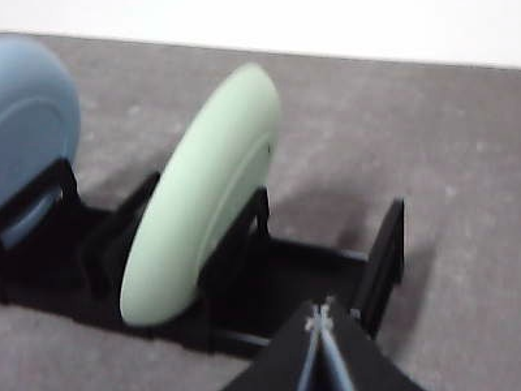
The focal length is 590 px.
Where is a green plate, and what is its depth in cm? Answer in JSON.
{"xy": [203, 211], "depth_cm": 33.7}
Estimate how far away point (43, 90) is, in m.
0.45
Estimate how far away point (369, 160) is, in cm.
60.9
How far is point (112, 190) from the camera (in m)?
0.60
